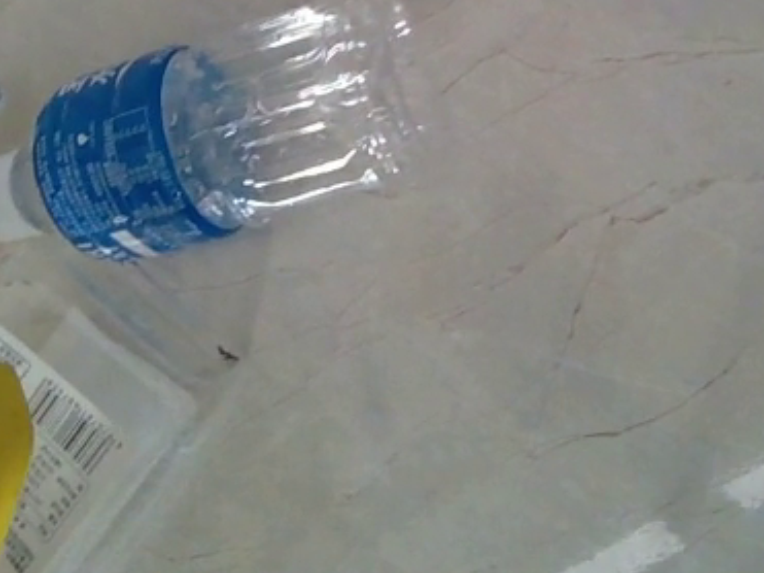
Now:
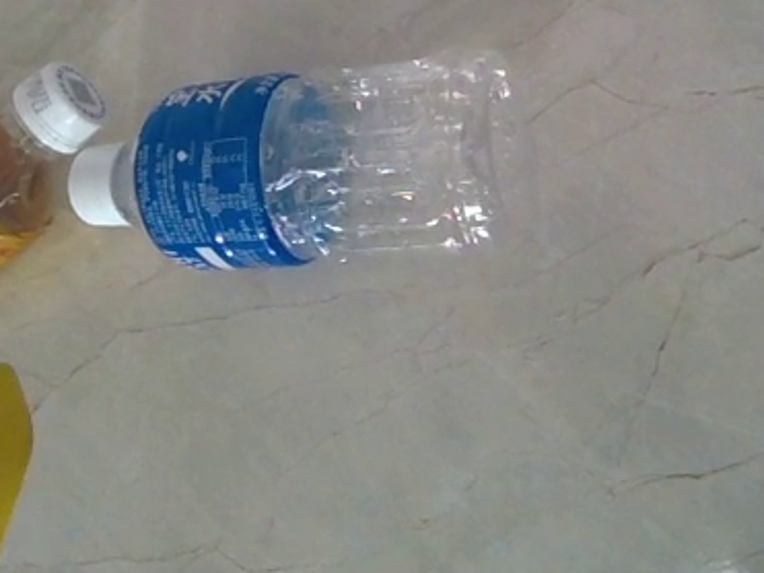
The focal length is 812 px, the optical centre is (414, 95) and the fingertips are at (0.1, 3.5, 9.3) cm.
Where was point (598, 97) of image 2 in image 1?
[509, 67]
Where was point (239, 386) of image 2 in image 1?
[157, 375]
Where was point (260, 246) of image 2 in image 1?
[178, 218]
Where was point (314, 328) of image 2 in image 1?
[234, 308]
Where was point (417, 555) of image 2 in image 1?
[341, 531]
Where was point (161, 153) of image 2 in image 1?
[60, 141]
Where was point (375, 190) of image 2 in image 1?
[287, 135]
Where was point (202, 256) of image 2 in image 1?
[119, 242]
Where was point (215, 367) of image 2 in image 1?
[132, 358]
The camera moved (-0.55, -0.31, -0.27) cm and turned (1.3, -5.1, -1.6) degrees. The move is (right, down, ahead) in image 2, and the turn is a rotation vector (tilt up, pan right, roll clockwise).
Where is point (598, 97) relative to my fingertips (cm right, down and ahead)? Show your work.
Same point in image 1: (509, 67)
Lens distortion: small
Without the rotation = (509, 67) rotated by (-1.3, 5.1, 1.6) degrees = (584, 89)
Parallax in x = 584 - 598 = -14 px
Pixels from centre = 584 - 414 = 170 px
Depth = (focal length * move right - pixels from centre * move ahead) / parallax = (812 * (-0.55) - 170 * (-0.27)) / (-14) = (-446.6 - (-45.9)) / (-14) = -400.7 / (-14) = 28.6 cm
Right of the camera = (x - centre x) * depth / focal length = (598 - 414) * 28.6 / 812 = 6.5 cm
Down from the camera = (y - centre y) * depth / focal length = (97 - 95) * 28.6 / 812 = 0.1 cm
Offset = (right, down, depth) - fingertips = (6.5, 0.1, 28.6) - (0.1, 3.5, 9.3) = (6.4, -3.4, 19.3) cm
If I closed now, would that point be between the fingertips? no
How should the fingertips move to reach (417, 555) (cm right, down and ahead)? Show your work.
Same point in image 1: (341, 531)
Lens distortion: small
Without the rotation = (341, 531) rotated by (-1.3, 5.1, 1.6) degrees = (401, 552)
Parallax in x = 401 - 417 = -16 px
Pixels from centre = 401 - 414 = -13 px
Depth = (focal length * move right - pixels from centre * move ahead) / parallax = (812 * (-0.55) - (-13) * (-0.27)) / (-16) = (-446.6 - 3.51) / (-16) = -450.11 / (-16) = 28.1 cm
Right of the camera = (x - centre x) * depth / focal length = (417 - 414) * 28.1 / 812 = 0.1 cm
Down from the camera = (y - centre y) * depth / focal length = (555 - 95) * 28.1 / 812 = 15.9 cm
Offset = (right, down, depth) - fingertips = (0.1, 15.9, 28.1) - (0.1, 3.5, 9.3) = (0.0, 12.4, 18.8) cm
If I closed now, would that point be between the fingertips? no
